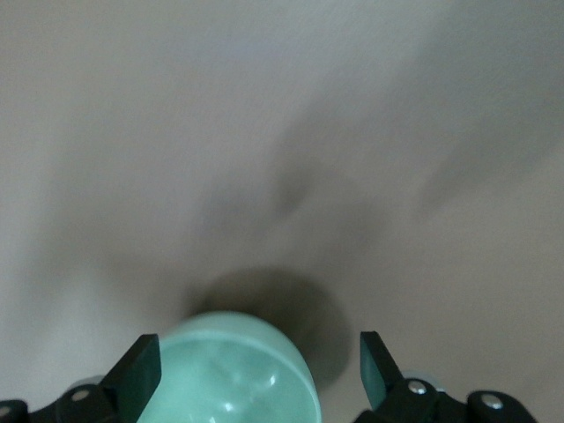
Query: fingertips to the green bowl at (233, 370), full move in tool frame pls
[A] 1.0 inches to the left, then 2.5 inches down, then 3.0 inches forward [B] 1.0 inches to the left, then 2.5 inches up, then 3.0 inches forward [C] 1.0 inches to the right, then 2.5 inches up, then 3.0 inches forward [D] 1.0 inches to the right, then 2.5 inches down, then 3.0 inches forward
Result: [A] 1.0 inches to the left, then 2.5 inches down, then 3.0 inches forward
